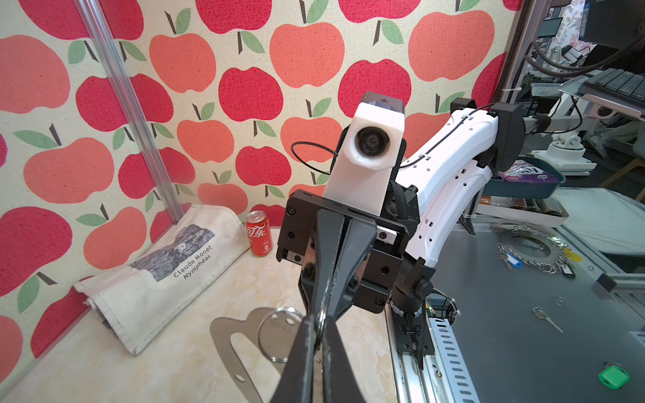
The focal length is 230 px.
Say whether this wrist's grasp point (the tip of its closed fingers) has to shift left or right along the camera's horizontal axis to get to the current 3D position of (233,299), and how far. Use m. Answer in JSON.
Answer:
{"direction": "left", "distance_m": 0.203}

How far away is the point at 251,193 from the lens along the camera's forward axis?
791 millimetres

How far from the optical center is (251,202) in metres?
0.810

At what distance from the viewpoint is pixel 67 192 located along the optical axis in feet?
1.786

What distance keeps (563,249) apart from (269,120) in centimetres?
87.3

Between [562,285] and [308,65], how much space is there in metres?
0.790

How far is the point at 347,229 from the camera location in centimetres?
16.0

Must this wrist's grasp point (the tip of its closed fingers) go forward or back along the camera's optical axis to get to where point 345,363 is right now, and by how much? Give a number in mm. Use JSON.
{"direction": "back", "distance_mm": 27}

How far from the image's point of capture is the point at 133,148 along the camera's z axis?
0.706 meters

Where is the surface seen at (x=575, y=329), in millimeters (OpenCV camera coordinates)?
(517, 248, 452)

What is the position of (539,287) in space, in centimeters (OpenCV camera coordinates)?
(52.2, 20.0, 53.0)

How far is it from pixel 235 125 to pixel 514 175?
2.796 feet

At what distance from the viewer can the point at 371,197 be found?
0.180m

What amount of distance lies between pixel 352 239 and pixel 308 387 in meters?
0.094

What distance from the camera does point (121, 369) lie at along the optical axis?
0.437m

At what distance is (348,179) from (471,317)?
50.4 centimetres

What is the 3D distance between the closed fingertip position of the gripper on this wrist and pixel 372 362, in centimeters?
42.0

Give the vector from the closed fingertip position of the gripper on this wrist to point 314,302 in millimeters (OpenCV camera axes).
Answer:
(0, -1, 19)

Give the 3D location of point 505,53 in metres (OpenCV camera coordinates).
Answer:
(0.441, -0.314, 0.527)

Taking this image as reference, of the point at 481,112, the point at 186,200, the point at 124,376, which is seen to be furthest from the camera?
the point at 186,200

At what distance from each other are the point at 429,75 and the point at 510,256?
49.4 centimetres

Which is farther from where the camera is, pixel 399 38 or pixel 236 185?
pixel 236 185

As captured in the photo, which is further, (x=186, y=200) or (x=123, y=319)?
(x=186, y=200)

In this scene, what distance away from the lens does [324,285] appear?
0.120 metres

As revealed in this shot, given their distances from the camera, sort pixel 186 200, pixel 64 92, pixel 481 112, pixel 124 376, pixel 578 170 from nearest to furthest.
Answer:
pixel 481 112 < pixel 124 376 < pixel 64 92 < pixel 186 200 < pixel 578 170

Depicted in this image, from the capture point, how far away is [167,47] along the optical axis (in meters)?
0.604

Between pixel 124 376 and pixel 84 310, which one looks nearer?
pixel 124 376
